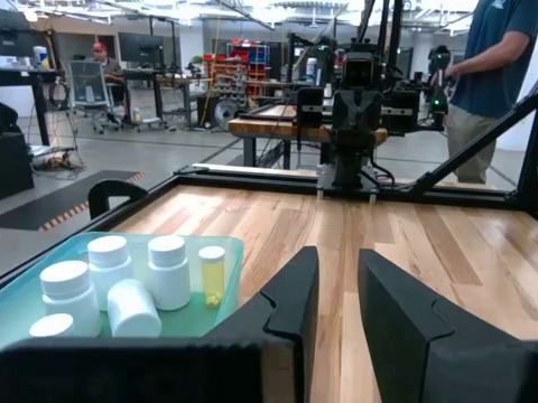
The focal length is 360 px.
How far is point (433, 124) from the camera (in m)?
1.823
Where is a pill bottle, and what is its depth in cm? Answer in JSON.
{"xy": [212, 253], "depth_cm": 37.9}
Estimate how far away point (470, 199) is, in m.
0.743
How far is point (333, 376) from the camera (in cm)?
31.8
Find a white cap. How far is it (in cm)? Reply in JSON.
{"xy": [108, 251], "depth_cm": 35.5}
